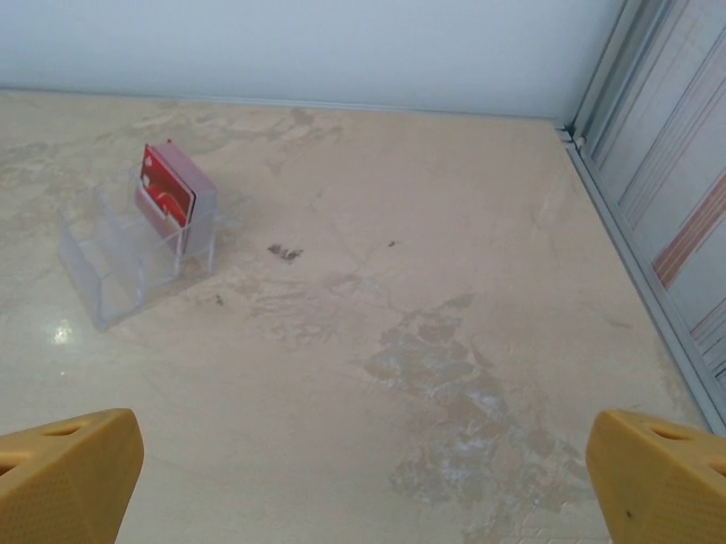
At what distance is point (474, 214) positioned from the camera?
1.496 feet

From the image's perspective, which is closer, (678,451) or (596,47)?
(678,451)

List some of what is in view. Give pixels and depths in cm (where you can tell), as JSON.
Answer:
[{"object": "clear case", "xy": [121, 255]}, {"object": "cards", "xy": [168, 193], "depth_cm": 35.4}]

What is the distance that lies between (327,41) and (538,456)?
554 mm

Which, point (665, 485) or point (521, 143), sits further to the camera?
point (521, 143)

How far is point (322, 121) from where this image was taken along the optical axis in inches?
22.23

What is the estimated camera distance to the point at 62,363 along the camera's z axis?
0.32m

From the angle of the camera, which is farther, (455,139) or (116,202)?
(455,139)

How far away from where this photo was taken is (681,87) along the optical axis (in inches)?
17.62

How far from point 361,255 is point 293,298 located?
0.08 m

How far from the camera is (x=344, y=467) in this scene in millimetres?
283

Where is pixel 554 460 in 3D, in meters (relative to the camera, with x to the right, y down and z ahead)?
(0.128, 0.126, 0.292)

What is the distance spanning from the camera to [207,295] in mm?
371

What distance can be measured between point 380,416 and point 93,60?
25.39 inches

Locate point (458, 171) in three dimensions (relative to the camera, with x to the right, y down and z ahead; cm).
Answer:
(11.2, -11.1, 50.5)

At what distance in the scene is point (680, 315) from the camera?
428 mm

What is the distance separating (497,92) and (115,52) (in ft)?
1.78

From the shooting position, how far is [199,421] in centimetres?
29.9
